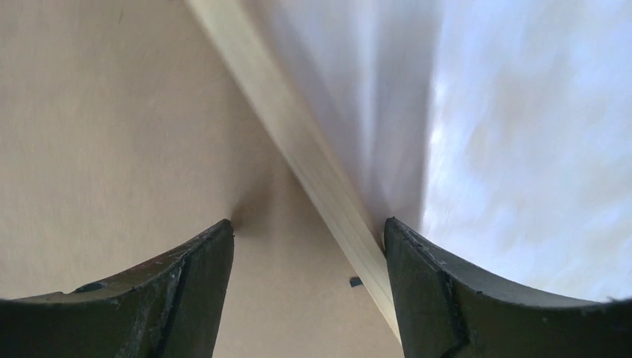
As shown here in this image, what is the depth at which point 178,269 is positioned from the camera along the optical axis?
0.291ft

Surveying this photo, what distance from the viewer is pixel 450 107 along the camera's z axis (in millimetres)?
126

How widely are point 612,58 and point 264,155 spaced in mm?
136

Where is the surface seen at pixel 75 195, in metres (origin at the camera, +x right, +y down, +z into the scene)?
(-0.124, 0.008, 0.164)

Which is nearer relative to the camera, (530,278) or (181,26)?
(181,26)

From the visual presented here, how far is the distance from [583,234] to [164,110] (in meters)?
0.192

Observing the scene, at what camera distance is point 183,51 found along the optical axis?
130 millimetres

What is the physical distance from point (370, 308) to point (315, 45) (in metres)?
0.129

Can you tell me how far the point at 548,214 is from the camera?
138 mm

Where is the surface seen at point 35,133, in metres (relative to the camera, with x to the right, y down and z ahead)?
(-0.135, -0.023, 0.153)

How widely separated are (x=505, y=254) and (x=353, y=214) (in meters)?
0.074

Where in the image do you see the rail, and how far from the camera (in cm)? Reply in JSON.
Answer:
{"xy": [298, 142], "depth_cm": 13.6}

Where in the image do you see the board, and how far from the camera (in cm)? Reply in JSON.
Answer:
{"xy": [112, 112], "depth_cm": 14.4}

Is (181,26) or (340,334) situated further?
(340,334)

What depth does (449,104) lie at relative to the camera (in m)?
0.126

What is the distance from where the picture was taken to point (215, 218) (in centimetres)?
15.9

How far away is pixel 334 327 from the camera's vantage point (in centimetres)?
17.2

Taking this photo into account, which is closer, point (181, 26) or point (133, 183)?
point (181, 26)

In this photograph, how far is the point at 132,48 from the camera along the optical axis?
0.132 meters
